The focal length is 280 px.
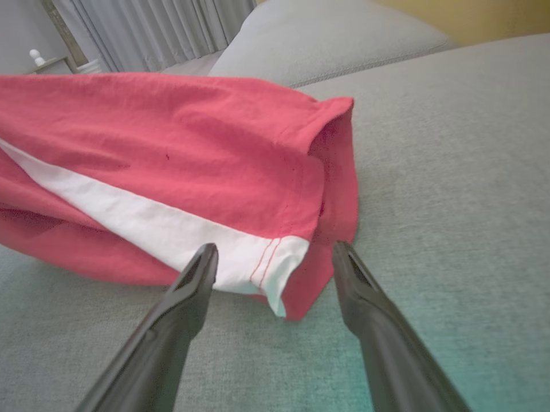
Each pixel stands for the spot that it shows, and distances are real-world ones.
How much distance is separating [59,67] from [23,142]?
3.069m

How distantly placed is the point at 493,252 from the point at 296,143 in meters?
0.104

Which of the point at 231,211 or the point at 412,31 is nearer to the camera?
the point at 231,211

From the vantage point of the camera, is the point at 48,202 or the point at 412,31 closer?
the point at 48,202

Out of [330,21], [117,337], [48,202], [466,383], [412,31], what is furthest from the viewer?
[330,21]

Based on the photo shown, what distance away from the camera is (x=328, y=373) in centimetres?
10.9

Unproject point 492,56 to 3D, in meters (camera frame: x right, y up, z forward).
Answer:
(0.221, 0.152, 0.292)

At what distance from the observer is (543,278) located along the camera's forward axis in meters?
0.113

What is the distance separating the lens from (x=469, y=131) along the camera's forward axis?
193 mm

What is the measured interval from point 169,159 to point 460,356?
0.175 metres

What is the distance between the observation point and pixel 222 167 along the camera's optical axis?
167mm

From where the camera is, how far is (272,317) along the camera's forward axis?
0.131 m

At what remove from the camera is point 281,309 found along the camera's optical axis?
0.379ft

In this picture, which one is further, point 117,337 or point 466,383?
point 117,337

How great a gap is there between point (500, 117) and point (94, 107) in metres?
0.284

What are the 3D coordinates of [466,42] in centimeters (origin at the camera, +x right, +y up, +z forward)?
(35.2, 30.1, 53.4)

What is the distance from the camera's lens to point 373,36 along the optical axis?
55.6 cm

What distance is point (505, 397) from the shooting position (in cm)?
8.9

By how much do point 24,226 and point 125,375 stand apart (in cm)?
17.3

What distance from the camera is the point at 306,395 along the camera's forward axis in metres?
0.105

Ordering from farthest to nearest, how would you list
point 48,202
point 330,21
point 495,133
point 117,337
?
point 330,21, point 495,133, point 48,202, point 117,337

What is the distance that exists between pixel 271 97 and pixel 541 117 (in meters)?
0.180

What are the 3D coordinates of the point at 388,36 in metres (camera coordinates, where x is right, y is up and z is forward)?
(0.210, 0.314, 0.545)
